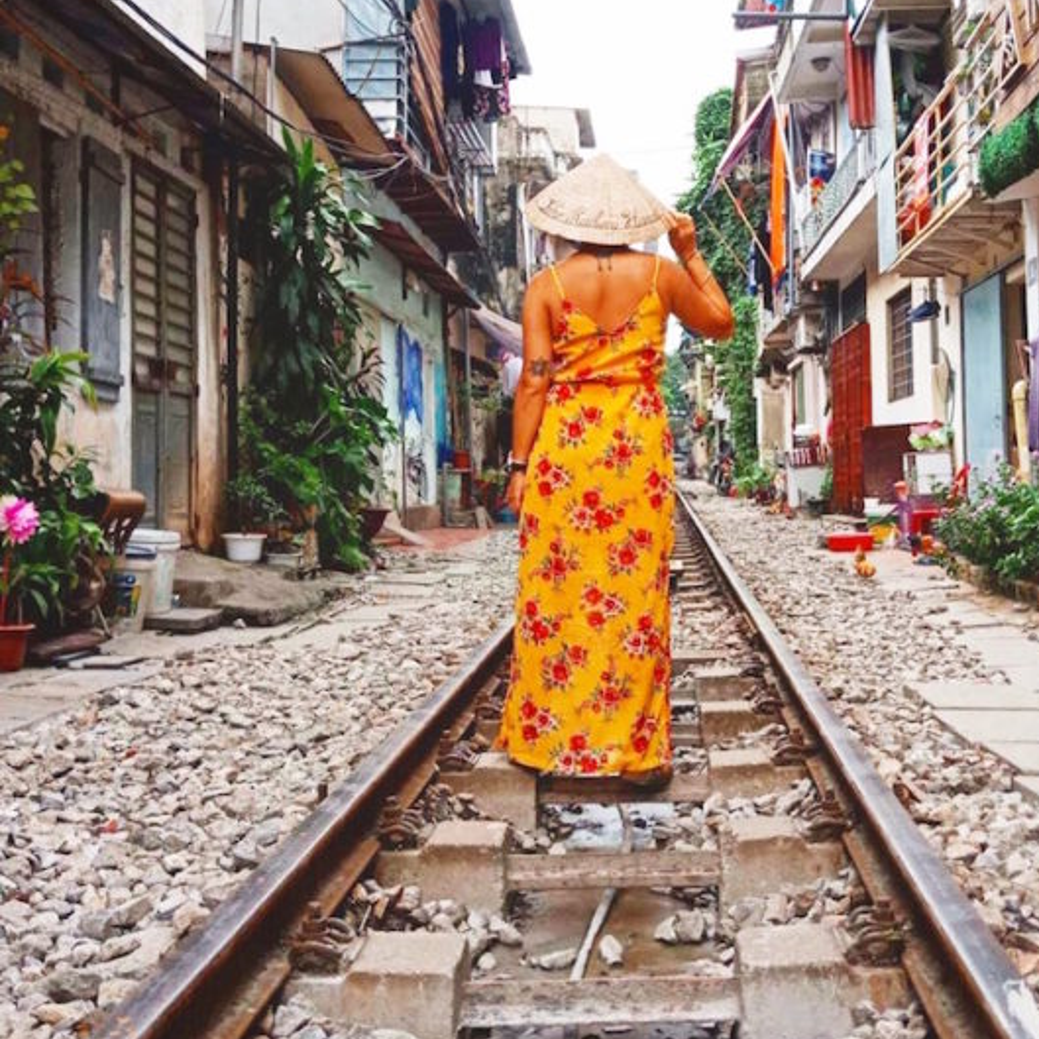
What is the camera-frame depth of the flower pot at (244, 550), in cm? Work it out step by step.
Edge pixels: (222, 539), (265, 539)
True size across the view: about 34.0 cm
Size in pixels = 265 - 222 = 43 px
Focal length: about 1210 px
Distance from the camera = focal length * true size / size in pixels = 1210 * 34.0 / 43 = 956.7 cm
